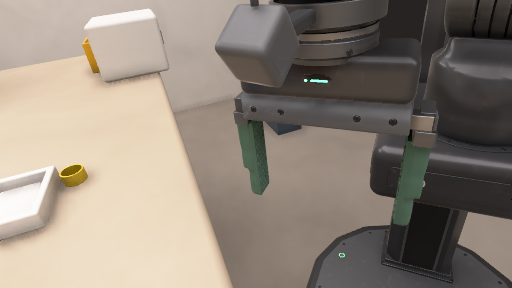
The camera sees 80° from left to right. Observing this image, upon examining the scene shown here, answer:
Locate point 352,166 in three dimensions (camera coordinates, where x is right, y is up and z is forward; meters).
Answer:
(0.540, -0.126, 1.708)

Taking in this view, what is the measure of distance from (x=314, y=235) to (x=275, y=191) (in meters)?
0.347

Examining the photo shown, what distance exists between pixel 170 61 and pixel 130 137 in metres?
2.034

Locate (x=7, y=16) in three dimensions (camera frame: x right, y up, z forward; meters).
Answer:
(-1.584, 0.813, 1.944)

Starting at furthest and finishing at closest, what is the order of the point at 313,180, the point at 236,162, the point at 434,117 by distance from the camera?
the point at 236,162, the point at 313,180, the point at 434,117

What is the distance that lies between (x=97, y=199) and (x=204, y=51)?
224.2 cm

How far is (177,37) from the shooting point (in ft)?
7.726

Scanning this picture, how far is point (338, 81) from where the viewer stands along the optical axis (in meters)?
0.181

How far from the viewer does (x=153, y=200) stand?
38.6cm

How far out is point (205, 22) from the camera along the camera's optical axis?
2.377 meters

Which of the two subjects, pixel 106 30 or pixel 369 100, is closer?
pixel 369 100

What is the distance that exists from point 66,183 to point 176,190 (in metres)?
0.165

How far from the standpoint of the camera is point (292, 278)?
115.8 centimetres

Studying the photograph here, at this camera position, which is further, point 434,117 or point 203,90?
point 203,90

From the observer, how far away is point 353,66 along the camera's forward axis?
0.569ft

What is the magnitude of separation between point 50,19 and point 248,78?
8.107 feet

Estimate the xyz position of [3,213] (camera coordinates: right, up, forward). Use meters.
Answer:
(-0.317, -0.087, 0.383)

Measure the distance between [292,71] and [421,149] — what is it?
97 millimetres

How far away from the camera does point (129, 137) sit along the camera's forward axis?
54.2 centimetres

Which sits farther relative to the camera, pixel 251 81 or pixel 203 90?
pixel 203 90

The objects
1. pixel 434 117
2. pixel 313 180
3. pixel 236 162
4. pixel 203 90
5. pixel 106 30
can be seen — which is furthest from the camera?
pixel 203 90

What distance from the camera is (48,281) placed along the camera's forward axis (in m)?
0.298

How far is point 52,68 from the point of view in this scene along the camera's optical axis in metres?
1.050
